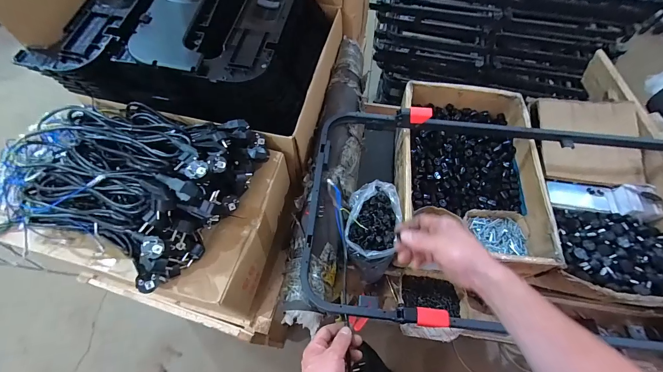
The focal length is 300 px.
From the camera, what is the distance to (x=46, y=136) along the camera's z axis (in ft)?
2.017

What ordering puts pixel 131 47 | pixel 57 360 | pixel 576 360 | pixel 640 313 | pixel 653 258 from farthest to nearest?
pixel 57 360
pixel 640 313
pixel 653 258
pixel 131 47
pixel 576 360

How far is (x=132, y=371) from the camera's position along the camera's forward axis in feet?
4.133

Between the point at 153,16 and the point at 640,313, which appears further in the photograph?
the point at 640,313

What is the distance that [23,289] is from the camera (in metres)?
1.351

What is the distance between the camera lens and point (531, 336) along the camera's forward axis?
1.246 ft

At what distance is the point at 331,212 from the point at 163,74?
480mm

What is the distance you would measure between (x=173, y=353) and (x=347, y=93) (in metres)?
1.311

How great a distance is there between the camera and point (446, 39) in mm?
1438

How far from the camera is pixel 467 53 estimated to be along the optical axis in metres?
1.471

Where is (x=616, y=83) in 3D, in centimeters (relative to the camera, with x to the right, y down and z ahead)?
(93.1, -33.4, 96.9)

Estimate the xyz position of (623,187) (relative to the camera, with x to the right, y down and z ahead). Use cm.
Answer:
(82.6, 0.5, 83.8)

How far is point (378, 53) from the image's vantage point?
1.513 meters

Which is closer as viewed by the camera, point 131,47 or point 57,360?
point 131,47

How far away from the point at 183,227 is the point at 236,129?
23.0 cm

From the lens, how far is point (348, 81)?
0.893m

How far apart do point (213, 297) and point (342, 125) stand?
503mm

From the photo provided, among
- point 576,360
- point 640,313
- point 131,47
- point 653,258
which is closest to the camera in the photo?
point 576,360

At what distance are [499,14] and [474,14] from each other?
0.326 feet

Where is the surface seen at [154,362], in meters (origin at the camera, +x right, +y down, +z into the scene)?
(-0.762, 0.761, 1.273)

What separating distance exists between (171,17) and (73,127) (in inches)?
12.73

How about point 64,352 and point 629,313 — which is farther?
point 64,352

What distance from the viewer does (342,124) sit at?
0.787 meters
